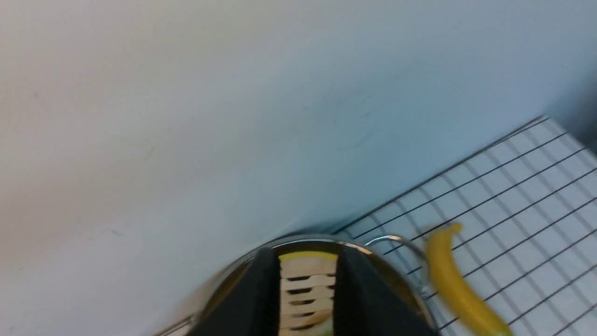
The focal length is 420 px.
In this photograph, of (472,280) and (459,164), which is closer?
(472,280)

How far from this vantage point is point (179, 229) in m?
0.380

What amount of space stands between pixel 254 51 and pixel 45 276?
0.770 ft

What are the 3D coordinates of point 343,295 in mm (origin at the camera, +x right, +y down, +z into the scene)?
(10, 30, 103)

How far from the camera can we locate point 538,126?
76.5 centimetres

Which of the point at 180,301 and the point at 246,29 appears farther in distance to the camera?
the point at 180,301

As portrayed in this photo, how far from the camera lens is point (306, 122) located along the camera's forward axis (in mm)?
354

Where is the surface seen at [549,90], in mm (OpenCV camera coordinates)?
(407, -135, 690)

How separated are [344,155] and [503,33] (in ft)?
0.648

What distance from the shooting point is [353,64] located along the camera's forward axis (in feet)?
1.056

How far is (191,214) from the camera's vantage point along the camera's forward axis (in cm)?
37.1

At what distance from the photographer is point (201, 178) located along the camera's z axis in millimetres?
335

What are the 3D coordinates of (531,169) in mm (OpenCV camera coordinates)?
(387, -7, 708)

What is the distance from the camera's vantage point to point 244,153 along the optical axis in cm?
34.0

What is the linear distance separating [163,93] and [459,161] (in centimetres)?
57.0

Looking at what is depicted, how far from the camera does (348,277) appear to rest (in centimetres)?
9.6

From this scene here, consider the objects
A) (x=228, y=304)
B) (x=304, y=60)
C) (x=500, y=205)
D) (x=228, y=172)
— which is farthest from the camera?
(x=500, y=205)

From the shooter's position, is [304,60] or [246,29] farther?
[304,60]

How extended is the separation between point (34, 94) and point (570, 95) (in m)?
0.858

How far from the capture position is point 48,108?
208mm

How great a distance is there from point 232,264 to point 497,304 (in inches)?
14.21

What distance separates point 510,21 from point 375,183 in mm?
245

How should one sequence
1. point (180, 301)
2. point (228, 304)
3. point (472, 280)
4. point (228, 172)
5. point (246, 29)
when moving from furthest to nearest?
point (472, 280), point (180, 301), point (228, 172), point (246, 29), point (228, 304)
